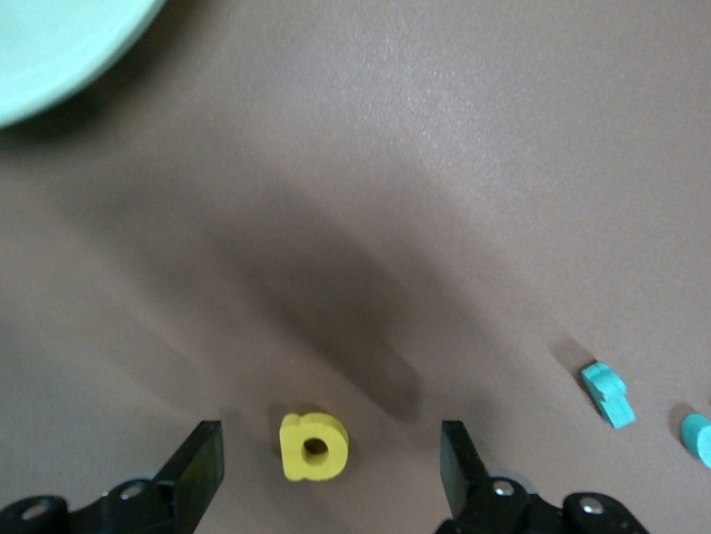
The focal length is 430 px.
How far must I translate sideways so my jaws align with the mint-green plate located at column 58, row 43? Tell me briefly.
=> It's 79 mm to the left.
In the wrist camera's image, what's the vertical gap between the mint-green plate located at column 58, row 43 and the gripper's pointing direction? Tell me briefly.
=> About 133 mm up.
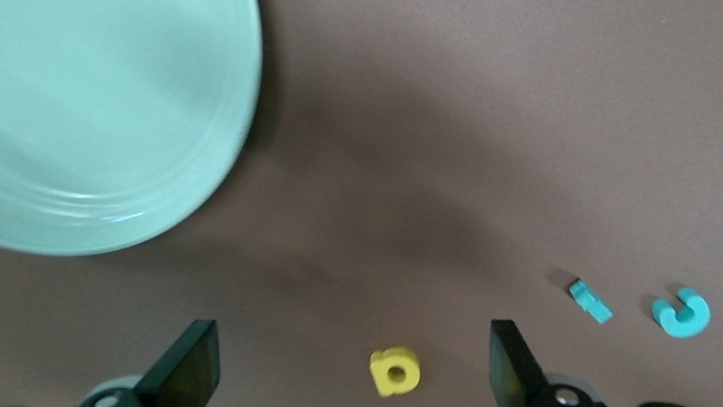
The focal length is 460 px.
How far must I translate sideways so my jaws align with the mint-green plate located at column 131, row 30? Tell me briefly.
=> It's 102 mm to the left.
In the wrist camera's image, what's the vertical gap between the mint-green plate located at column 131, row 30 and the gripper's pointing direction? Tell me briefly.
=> About 114 mm up.
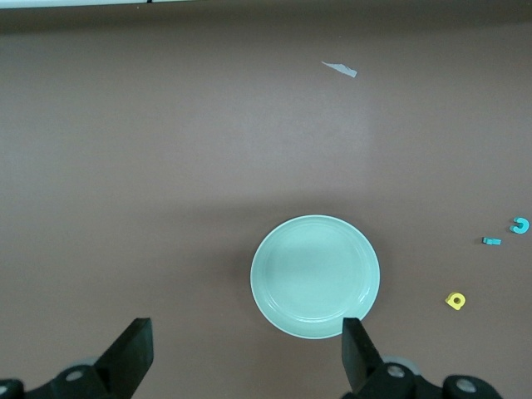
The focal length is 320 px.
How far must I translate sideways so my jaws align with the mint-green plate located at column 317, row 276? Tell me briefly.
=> It's 87 mm to the right.
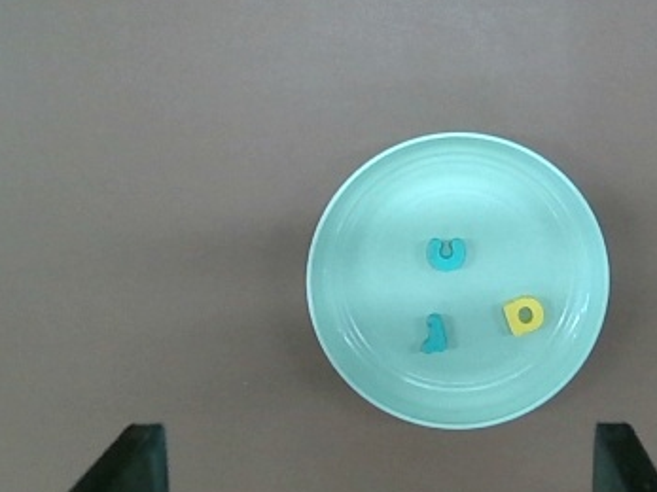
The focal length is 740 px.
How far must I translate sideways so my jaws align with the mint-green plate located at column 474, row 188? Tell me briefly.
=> It's 41 mm to the right.
